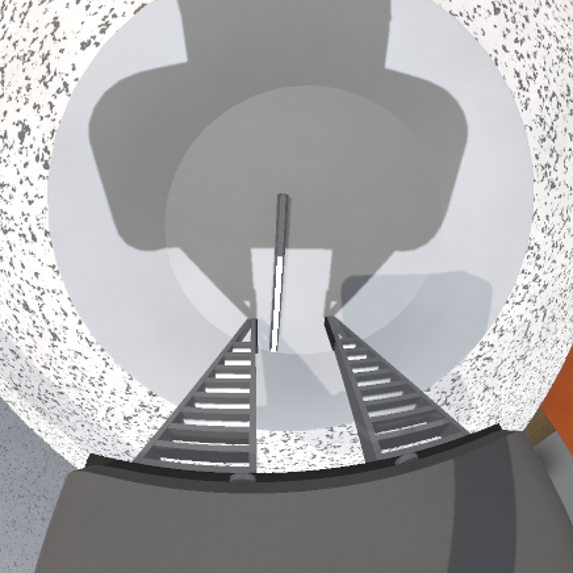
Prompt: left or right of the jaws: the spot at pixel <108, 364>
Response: Left.

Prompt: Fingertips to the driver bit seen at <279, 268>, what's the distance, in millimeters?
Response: 24 mm.

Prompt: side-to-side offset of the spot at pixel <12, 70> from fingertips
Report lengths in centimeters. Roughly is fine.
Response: 12 cm to the left.

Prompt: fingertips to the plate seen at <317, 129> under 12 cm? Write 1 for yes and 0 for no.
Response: 1

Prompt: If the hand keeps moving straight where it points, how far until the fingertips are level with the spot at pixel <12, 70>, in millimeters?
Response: 10 mm.

